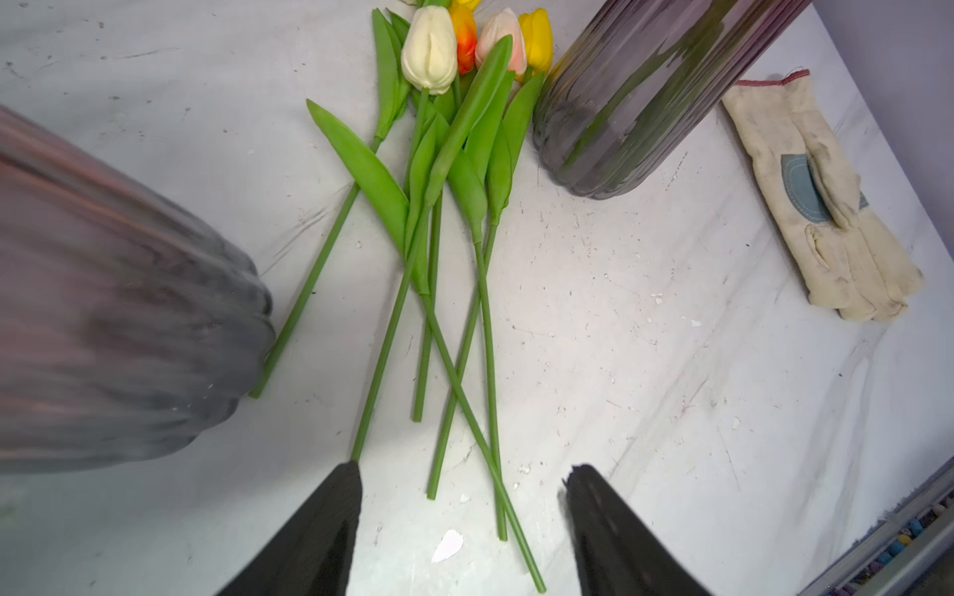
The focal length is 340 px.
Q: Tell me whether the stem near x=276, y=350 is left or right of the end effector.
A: left
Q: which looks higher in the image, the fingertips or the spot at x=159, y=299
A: the spot at x=159, y=299
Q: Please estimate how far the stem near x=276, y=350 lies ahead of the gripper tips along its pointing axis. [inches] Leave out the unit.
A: 3.5
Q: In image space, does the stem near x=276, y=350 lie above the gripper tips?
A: yes
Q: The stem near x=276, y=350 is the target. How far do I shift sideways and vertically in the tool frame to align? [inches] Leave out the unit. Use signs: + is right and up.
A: (-4.2, -0.8)
